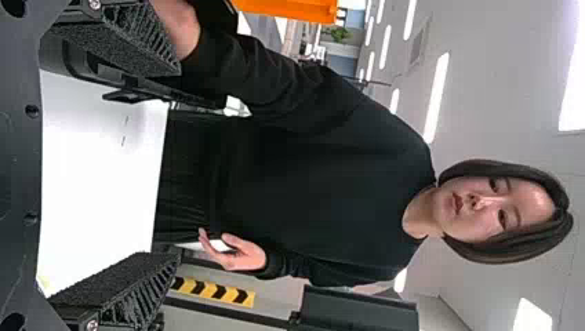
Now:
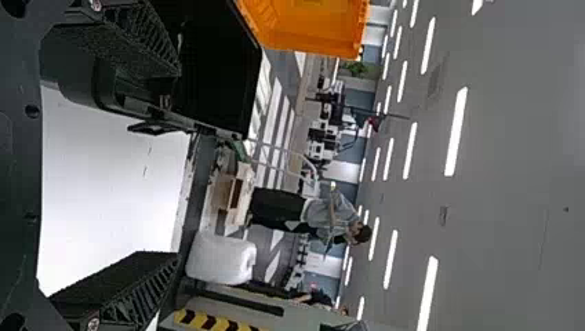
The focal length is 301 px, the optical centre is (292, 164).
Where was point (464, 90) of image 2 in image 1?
[445, 56]
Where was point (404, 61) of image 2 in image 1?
[388, 26]
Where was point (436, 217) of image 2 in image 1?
hidden
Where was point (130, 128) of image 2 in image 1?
[105, 97]
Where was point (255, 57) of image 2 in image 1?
[231, 22]
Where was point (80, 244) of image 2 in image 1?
[64, 214]
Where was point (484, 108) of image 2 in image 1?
[464, 74]
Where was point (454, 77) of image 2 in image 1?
[436, 43]
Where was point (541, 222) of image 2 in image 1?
hidden
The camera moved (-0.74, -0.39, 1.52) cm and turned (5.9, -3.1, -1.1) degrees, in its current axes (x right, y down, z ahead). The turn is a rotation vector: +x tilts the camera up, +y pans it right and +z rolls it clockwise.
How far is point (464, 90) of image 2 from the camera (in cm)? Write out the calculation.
In image 1: (445, 56)
Lens distortion: small
With the camera's turn undone = (445, 56) rotated by (-5.9, 3.1, 1.1) degrees = (463, 90)
Shift in x = 463 − 464 = -1 px, too small to triangulate
Depth ≈ 424.4 cm
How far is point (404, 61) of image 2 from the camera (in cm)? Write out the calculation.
In image 1: (388, 26)
Lens distortion: small
With the camera's turn undone = (388, 26) rotated by (-5.9, 3.1, 1.1) degrees = (404, 62)
Shift in y = 62 − 61 = 1 px, too small to triangulate
Depth ≈ 898.6 cm
